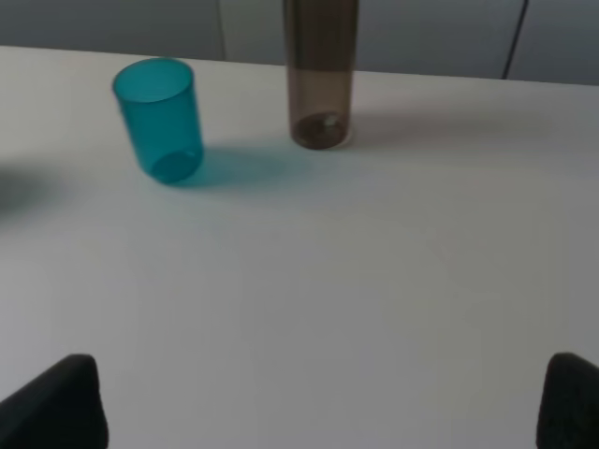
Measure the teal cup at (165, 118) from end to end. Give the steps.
Actual size ≈ 11.4 cm
Edges: (145, 60), (187, 178)
Size in the image = √((187 − 145)² + (178 − 60)²) = 125 px
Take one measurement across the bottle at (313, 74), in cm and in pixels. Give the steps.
Actual size ≈ 6.0 cm
Edges: (287, 74), (352, 74)
Size in the image = 352 − 287 = 65 px
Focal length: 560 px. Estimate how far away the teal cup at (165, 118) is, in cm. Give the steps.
Depth = focal length × actual size ÷ size in the image = 560 × 11.4 ÷ 125 = 51.1 cm
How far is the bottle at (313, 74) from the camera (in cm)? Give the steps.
Depth = focal length × actual size ÷ size in the image = 560 × 6.0 ÷ 65 = 51.7 cm
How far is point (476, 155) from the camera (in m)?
0.562
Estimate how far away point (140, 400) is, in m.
0.398
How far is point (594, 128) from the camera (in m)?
0.586
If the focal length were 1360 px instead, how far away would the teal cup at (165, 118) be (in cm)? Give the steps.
Depth = focal length × actual size ÷ size in the image = 1360 × 11.4 ÷ 125 = 124.0 cm
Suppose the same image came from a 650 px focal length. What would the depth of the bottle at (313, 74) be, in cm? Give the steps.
Depth = focal length × actual size ÷ size in the image = 650 × 6.0 ÷ 65 = 60.0 cm
